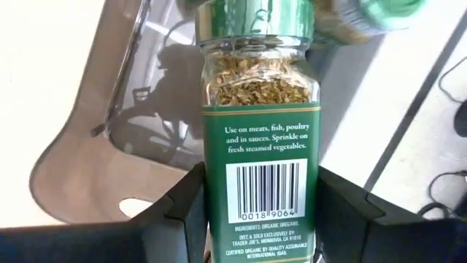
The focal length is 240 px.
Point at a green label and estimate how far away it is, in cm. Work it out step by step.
Position in the image: (261, 138)
Edges: (207, 186), (316, 182)
Size in pixels = sqrt((316 - 207)**2 + (186 - 182)**2) = 109 px
Physical size ~ 4.0 cm
Distance from the camera = focal length * physical size / size in pixels = 240 * 4.0 / 109 = 8.8 cm
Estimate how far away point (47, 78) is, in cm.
16.6
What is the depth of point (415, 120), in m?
1.320
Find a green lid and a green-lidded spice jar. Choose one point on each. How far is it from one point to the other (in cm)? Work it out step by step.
Green lid: pixel (229, 18), depth ~ 7.4 cm
Green-lidded spice jar: pixel (261, 108), depth ~ 8.0 cm
Difference in the image plane ~ 3.0 cm
Depth difference = 8.0 - 7.4 = 0.6 cm
Distance = sqrt(difference in the image plane**2 + depth difference**2) = sqrt(3.0**2 + 0.6**2) = 3.1 cm
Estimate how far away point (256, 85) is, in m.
0.079
